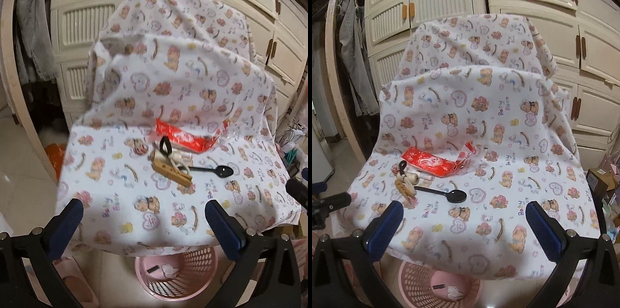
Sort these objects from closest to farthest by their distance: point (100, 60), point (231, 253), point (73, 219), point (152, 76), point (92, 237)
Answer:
1. point (231, 253)
2. point (73, 219)
3. point (92, 237)
4. point (152, 76)
5. point (100, 60)

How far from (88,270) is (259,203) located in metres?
0.606

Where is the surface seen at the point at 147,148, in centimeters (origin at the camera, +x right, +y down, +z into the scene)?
(-1.3, -1.0, 28.1)

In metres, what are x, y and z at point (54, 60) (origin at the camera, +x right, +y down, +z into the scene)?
(-0.345, -0.341, 0.348)

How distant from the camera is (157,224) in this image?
0.601ft

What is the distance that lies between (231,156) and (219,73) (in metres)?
0.185

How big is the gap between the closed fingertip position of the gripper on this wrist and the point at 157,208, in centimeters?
8.3

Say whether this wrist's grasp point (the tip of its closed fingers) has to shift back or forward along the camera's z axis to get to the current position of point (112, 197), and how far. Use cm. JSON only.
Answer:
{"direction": "forward", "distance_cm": 7.2}

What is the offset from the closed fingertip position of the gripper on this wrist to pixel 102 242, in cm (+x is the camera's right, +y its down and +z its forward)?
(-5.5, 7.7, 2.5)

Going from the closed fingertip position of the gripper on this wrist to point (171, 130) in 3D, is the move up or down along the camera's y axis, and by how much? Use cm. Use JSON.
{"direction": "up", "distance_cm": 8.5}

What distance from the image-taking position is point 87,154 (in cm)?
24.8

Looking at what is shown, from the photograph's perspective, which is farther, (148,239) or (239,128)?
(239,128)

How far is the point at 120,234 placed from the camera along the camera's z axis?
166 mm

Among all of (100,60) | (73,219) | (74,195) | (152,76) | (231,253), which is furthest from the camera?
(100,60)

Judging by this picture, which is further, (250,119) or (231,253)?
(250,119)

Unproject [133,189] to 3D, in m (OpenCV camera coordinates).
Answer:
(-0.031, 0.054, 0.216)

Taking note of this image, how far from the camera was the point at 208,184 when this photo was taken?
0.794 feet

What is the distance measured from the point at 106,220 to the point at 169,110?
0.229 m

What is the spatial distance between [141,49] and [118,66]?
0.156ft

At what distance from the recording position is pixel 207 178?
0.252m

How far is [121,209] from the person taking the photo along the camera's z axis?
0.191 metres

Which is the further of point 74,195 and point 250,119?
point 250,119

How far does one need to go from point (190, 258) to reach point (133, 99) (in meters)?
0.551

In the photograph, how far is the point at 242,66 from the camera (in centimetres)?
22.0

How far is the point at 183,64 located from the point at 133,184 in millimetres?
224

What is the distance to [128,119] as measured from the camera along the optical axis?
29.1cm

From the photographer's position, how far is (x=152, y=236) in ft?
0.561
